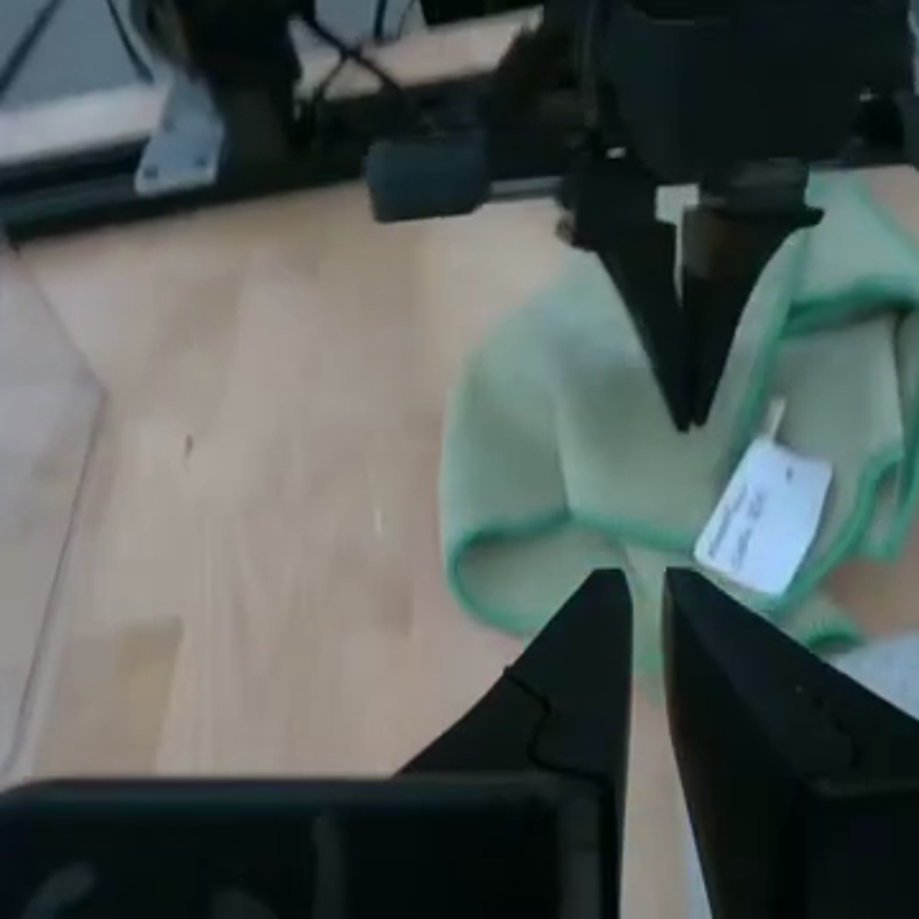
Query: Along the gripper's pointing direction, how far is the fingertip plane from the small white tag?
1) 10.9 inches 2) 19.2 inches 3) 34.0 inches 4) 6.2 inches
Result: 4
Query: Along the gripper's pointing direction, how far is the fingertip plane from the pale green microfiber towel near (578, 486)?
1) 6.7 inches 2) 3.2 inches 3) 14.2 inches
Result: 1
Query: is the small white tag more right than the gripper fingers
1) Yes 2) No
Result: 1
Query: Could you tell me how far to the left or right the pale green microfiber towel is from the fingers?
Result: 0.3 inches left
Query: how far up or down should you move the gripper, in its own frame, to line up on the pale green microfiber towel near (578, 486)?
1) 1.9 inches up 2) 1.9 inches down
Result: 2
